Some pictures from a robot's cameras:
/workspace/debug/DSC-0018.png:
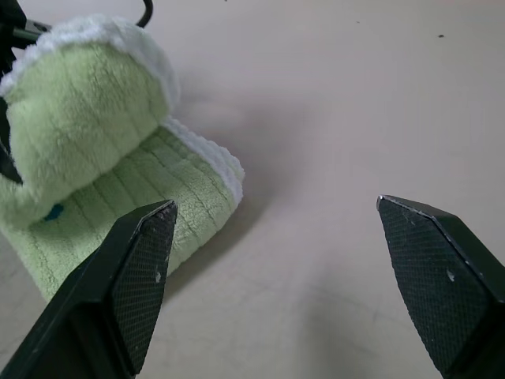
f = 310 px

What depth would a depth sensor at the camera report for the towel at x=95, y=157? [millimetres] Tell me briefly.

It's about 141 mm away.

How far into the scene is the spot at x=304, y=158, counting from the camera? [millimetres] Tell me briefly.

206 mm or so.

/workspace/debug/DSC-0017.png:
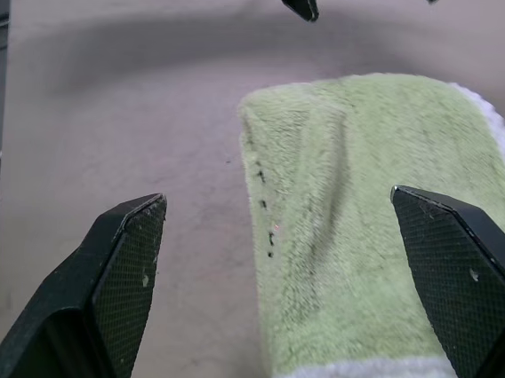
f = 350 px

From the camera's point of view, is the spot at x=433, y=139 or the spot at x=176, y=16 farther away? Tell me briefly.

Farther: the spot at x=176, y=16

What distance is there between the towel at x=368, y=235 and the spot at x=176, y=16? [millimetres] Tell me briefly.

217 mm or so.

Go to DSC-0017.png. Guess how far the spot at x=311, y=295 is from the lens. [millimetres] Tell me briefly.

Somewhere near 138 mm.

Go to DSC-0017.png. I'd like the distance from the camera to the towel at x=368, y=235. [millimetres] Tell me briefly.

Its depth is about 143 mm.

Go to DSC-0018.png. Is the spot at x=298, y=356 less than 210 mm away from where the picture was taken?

yes

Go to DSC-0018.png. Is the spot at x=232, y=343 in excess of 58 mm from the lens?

yes

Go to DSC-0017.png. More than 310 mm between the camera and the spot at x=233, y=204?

no

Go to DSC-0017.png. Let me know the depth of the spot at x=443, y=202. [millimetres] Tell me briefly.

About 82 mm from the camera.

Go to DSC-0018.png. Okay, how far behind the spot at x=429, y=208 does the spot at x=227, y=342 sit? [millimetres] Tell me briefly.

60 mm behind.

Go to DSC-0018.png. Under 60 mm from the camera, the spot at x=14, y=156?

no

